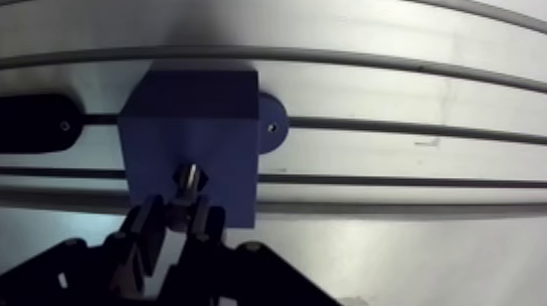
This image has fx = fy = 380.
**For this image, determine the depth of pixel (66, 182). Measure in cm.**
28.8 centimeters

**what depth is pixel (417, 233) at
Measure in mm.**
323 millimeters

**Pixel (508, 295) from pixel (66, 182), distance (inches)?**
20.4 inches

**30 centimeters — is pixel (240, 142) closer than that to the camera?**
yep

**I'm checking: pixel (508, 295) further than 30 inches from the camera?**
nope

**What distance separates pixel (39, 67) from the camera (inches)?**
9.2 inches

